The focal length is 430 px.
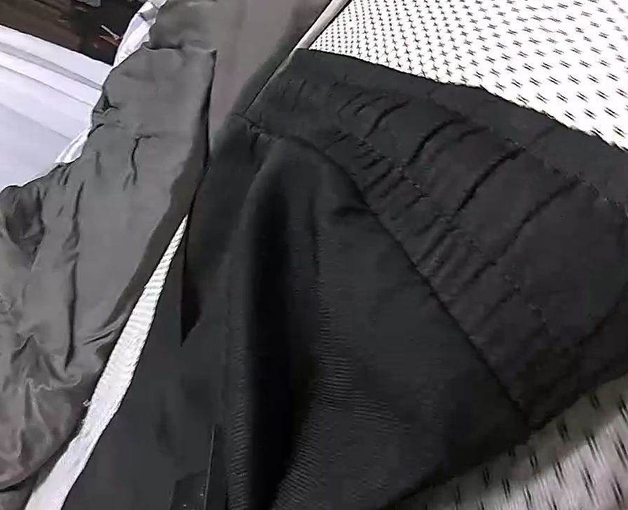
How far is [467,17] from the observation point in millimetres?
216

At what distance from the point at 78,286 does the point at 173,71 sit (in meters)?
0.344

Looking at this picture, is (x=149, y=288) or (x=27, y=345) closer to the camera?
(x=149, y=288)

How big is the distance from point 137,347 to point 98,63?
151.1 centimetres

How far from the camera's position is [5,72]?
1.286 meters

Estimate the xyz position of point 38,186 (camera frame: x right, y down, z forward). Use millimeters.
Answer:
(-566, -166, 767)

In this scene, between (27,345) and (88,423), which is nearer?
(88,423)

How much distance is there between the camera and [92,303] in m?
0.529

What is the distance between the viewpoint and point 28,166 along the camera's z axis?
1.536m

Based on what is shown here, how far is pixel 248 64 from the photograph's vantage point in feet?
1.437

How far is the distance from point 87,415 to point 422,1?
24.57 inches

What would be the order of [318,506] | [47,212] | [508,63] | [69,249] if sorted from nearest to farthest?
[318,506] → [508,63] → [69,249] → [47,212]

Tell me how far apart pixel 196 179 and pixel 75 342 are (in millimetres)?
286

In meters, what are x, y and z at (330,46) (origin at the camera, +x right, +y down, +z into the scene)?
(0.022, -0.192, 0.363)

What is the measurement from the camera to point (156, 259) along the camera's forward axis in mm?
519

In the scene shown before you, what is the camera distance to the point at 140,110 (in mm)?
599

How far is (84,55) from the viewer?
4.668ft
